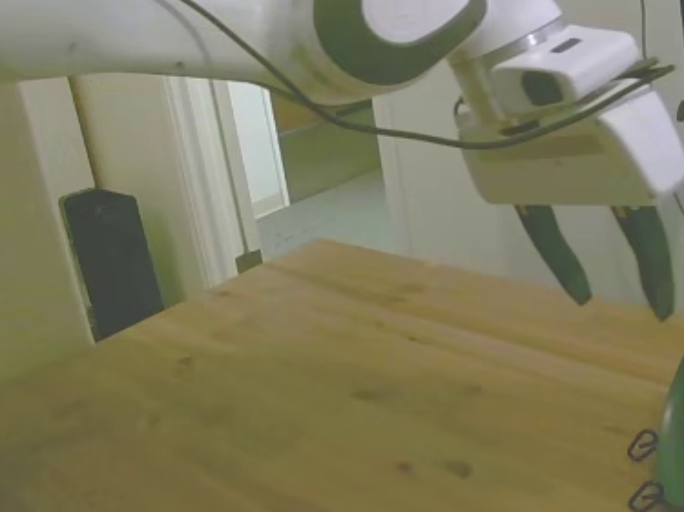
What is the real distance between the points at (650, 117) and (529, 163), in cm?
11.0
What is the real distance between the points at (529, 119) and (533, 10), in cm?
7.4
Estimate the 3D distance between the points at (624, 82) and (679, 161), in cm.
5.9
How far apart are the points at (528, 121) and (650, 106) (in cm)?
8.5
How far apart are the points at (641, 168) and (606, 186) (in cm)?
4.0
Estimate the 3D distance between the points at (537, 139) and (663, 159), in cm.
9.8
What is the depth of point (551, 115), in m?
0.463
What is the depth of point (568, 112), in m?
0.450
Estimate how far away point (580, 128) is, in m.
0.466
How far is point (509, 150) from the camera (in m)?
0.543
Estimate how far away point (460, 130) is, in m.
0.580
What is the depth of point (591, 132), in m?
0.460
